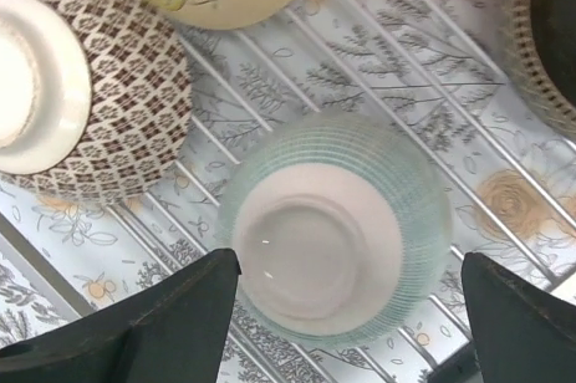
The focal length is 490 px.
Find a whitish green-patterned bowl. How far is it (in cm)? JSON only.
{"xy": [335, 215], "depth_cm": 16.8}
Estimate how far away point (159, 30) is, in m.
0.227
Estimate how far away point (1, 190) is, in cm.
32.2
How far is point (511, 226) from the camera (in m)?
0.265
